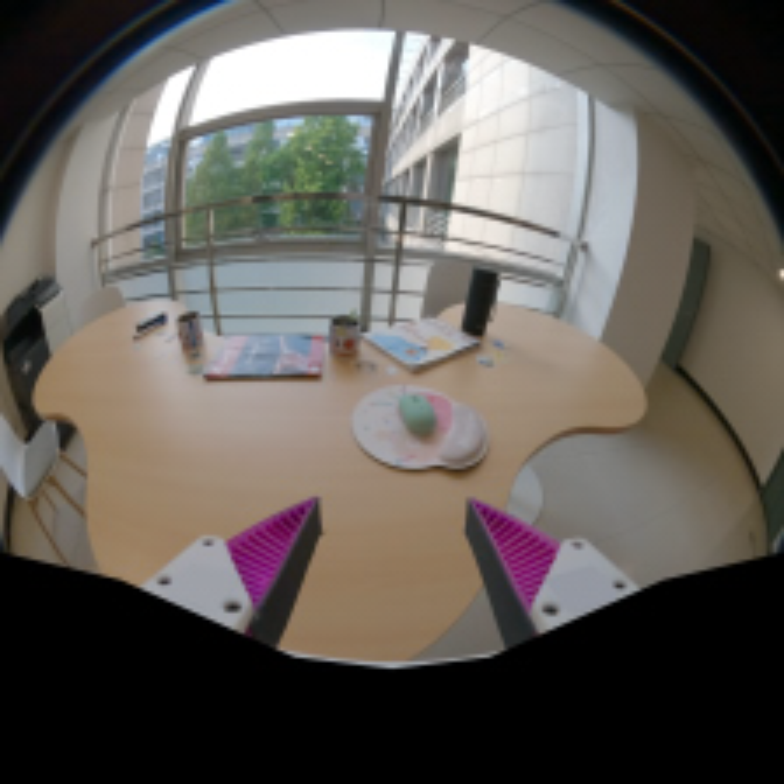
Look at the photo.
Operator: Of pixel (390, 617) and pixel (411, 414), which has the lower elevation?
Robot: pixel (390, 617)
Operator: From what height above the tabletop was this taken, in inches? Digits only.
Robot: 14.7
